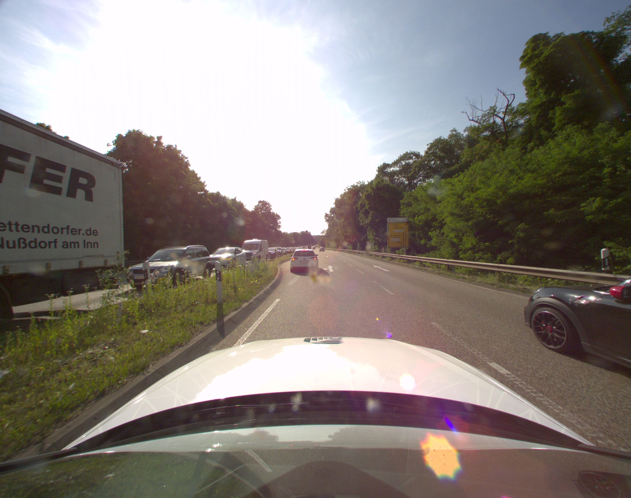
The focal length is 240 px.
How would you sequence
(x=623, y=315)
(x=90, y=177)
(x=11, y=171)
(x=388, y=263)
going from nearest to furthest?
(x=623, y=315), (x=11, y=171), (x=90, y=177), (x=388, y=263)

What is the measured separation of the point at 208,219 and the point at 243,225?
1662 centimetres

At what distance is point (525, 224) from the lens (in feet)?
37.8

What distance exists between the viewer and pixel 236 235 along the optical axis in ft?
164

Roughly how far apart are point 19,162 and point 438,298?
991 cm

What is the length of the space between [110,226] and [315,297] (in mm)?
5944

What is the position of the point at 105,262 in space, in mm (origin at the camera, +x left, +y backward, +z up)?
(5589, -6154, -369)

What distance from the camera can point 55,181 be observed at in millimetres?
5064

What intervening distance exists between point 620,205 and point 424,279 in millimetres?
8578

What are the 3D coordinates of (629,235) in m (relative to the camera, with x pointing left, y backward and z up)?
(-12.90, -9.84, 0.52)

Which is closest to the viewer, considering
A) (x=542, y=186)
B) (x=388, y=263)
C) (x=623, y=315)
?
(x=623, y=315)

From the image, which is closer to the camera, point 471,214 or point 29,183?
point 29,183

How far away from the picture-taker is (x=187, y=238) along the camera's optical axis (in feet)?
134

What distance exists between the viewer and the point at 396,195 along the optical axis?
39.1m

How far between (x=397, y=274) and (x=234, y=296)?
9378mm

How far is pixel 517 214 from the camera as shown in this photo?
13.7 m

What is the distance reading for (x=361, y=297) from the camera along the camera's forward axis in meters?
7.13

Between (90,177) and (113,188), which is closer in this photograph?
(90,177)

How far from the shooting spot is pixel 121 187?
6.80 m

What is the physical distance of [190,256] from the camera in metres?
10.0

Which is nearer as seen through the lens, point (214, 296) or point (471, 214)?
point (214, 296)

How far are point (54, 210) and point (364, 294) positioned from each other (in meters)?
7.86

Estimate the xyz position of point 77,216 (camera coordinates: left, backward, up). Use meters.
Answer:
(5.61, -5.45, 0.71)
